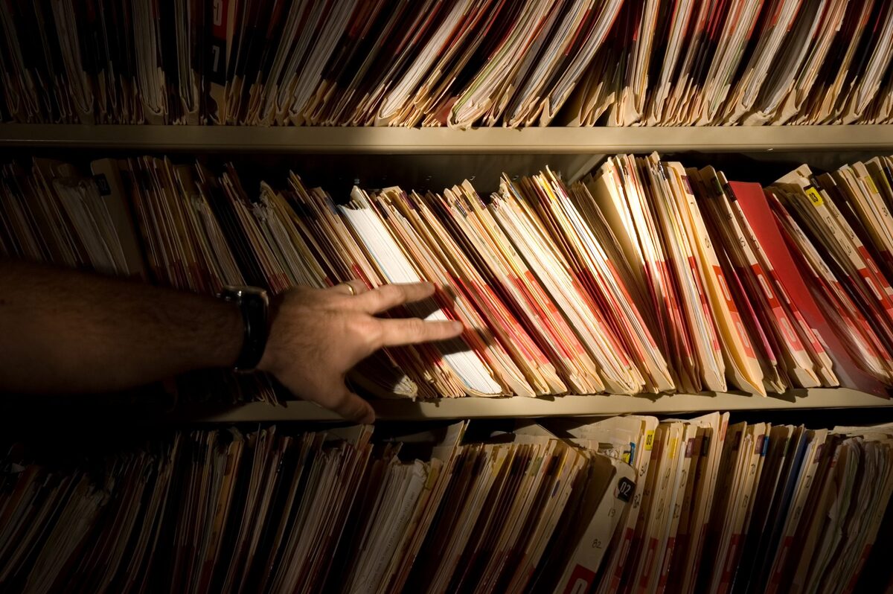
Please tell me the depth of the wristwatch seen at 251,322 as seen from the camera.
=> 54.8 centimeters
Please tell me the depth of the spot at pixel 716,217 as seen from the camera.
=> 65.6 centimeters
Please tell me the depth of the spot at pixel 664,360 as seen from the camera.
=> 61.1 centimeters
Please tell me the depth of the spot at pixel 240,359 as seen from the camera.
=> 54.8 centimeters
